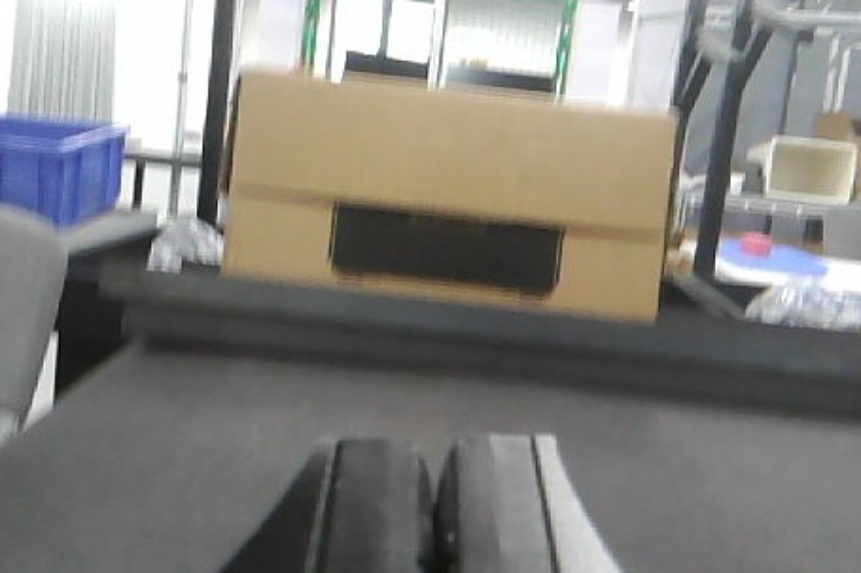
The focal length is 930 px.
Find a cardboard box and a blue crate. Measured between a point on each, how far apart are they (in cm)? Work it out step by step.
Cardboard box: pixel (496, 199), depth ≈ 95.9 cm
Blue crate: pixel (53, 169), depth ≈ 150.0 cm
Gap in the image plane ≈ 66.8 cm
Depth gap = 150.0 - 95.9 = 54.1 cm
Total distance = √(gap in the image plane² + depth gap²) = √(66.8² + 54.1²) = 86.0 cm
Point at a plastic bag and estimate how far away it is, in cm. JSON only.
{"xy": [803, 303], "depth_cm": 175.5}
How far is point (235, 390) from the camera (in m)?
0.847
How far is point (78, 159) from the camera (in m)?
1.594
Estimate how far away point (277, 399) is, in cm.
83.4
